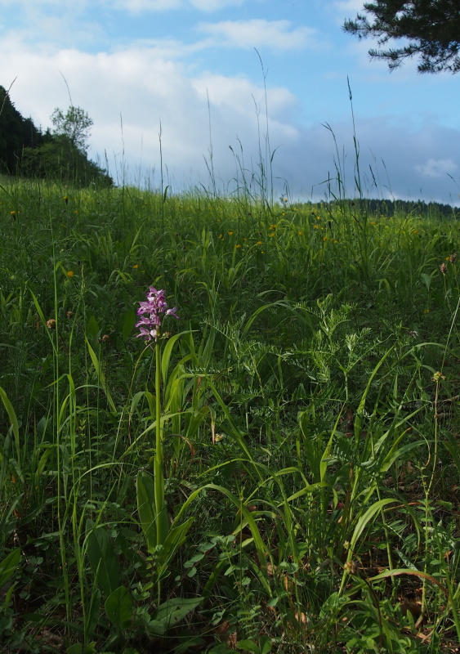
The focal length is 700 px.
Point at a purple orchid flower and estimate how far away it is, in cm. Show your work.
Location: (153, 314)
Edges: (145, 340), (160, 290)
Size in the image = √((160 - 145)² + (340 - 290)²) = 52 px
Real size ≈ 6.0 cm
Distance = focal length · real size / size in the image = 700 · 6.0 / 52 = 80.8 cm
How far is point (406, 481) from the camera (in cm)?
97.7
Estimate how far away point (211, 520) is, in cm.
85.8
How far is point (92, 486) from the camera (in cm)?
92.6
